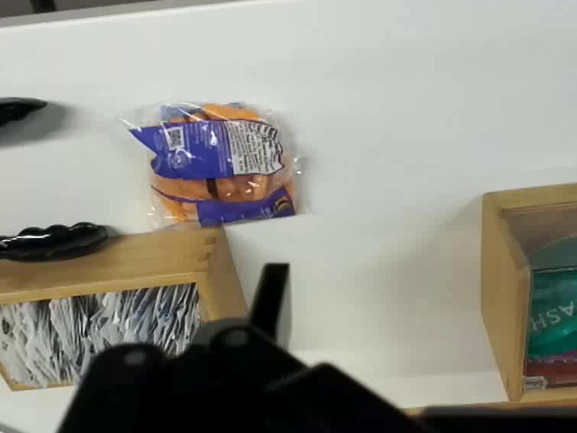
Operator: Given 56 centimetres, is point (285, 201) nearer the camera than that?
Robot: Yes
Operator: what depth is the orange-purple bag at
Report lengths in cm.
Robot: I'd say 36.2 centimetres.
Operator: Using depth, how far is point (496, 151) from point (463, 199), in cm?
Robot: Approximately 4.1 centimetres.
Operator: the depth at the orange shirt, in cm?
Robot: This image doesn't seem to have an orange shirt in it.
